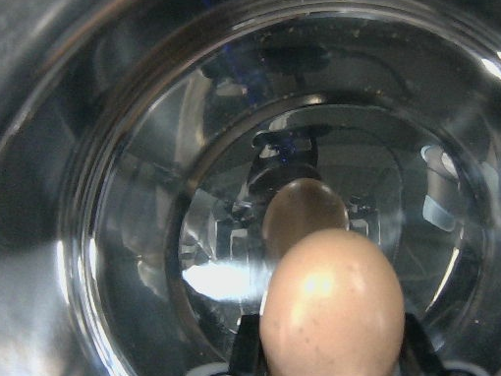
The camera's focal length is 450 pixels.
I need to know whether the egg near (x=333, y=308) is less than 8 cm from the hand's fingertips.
Yep.
